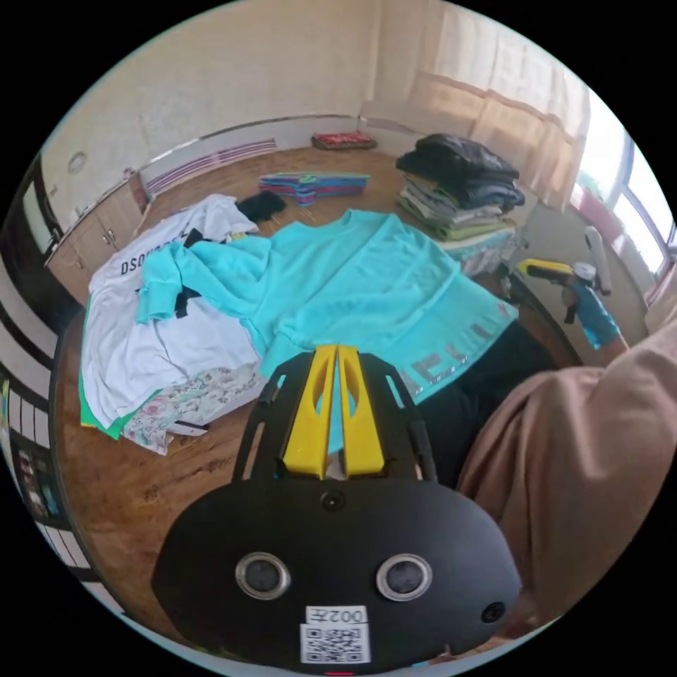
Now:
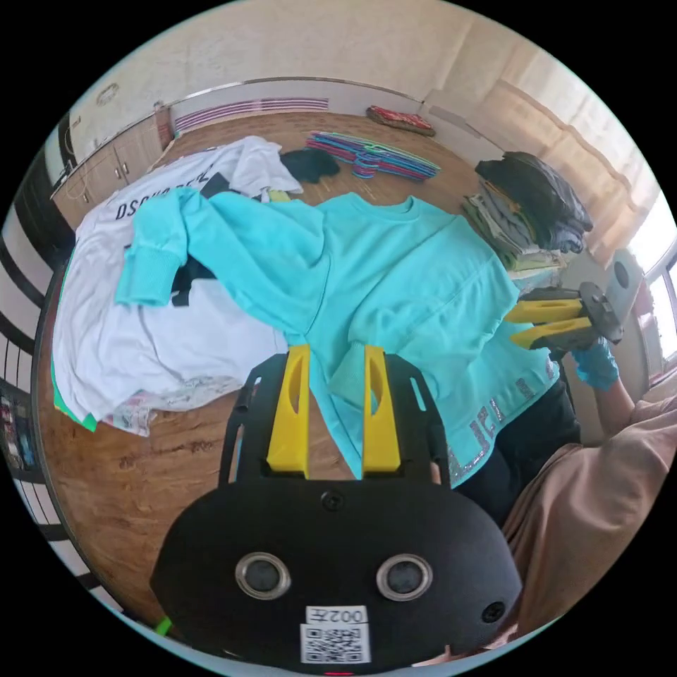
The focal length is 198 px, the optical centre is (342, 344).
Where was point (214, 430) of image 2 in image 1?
[228, 448]
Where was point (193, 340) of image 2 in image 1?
[191, 339]
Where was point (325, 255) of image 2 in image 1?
[267, 271]
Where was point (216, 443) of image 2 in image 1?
[230, 459]
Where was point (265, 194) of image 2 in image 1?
[228, 237]
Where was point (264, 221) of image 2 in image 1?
[225, 256]
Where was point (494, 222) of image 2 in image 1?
[424, 205]
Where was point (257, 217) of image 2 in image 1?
[220, 254]
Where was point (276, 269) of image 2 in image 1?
[236, 281]
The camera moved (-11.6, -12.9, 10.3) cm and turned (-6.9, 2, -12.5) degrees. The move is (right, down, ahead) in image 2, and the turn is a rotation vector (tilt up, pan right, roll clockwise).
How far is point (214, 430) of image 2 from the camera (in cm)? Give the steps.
Match in image 1: (228, 448)
Lens distortion: too large to triangulate
Estimated depth ≈ 81.4 cm
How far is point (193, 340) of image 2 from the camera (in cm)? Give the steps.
Match in image 1: (191, 339)
Lens distortion: too large to triangulate
Estimated depth ≈ 26.2 cm
